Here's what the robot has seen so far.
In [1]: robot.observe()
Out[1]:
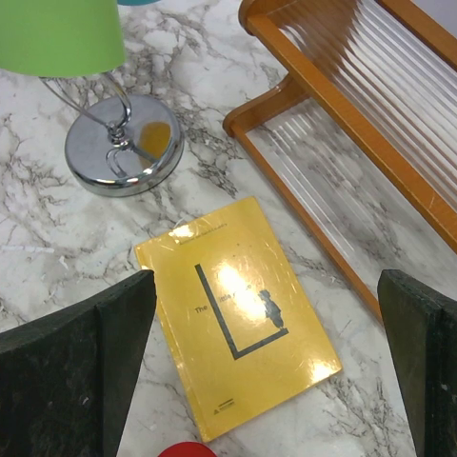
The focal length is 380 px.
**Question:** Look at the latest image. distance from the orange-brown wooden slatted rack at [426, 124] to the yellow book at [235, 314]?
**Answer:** 13.7 inches

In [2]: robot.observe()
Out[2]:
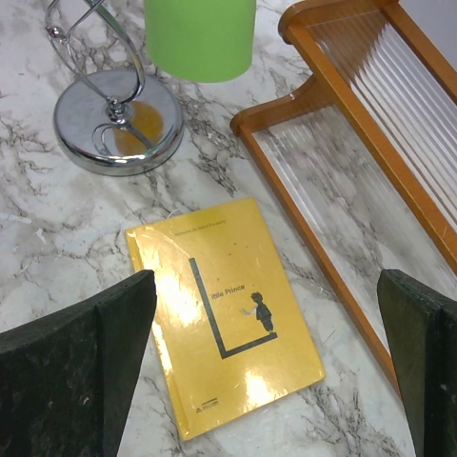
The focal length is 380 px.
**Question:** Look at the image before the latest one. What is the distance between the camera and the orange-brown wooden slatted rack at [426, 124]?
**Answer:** 19.5 inches

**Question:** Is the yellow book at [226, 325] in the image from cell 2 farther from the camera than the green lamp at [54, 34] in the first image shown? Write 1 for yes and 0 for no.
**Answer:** 1

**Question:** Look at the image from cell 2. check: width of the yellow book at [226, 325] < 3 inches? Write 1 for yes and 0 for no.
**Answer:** 0

